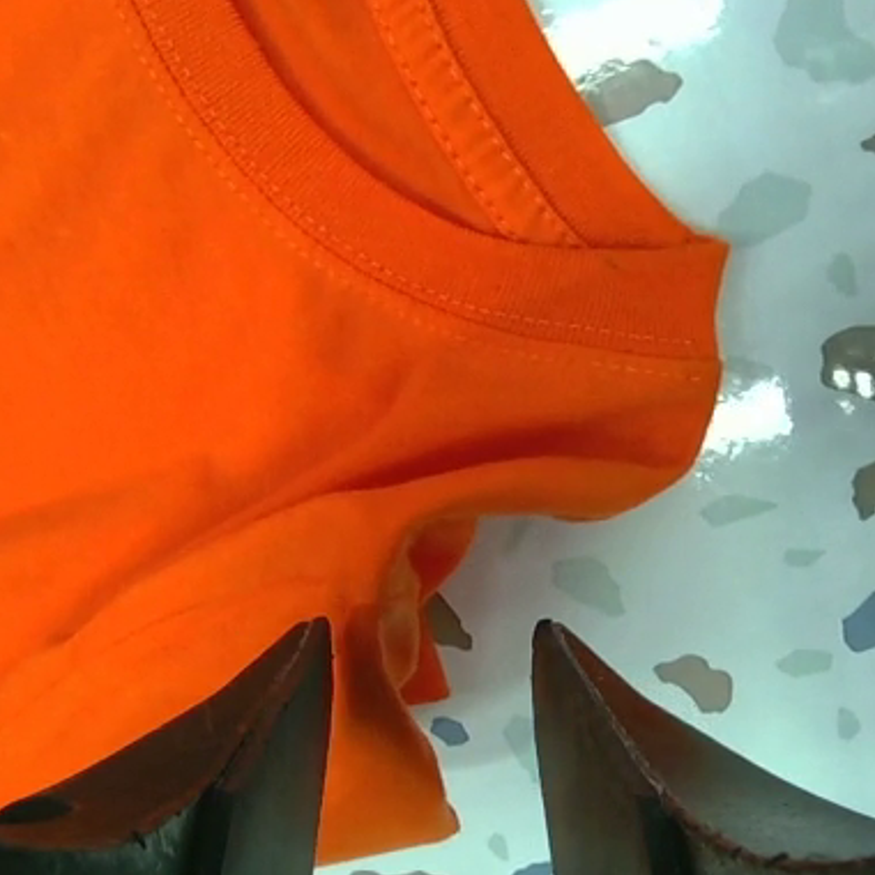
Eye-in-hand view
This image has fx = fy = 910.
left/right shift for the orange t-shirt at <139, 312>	6.3 centimeters left
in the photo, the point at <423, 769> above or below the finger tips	below
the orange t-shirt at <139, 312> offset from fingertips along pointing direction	7.9 centimeters
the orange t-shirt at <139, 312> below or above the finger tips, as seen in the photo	above
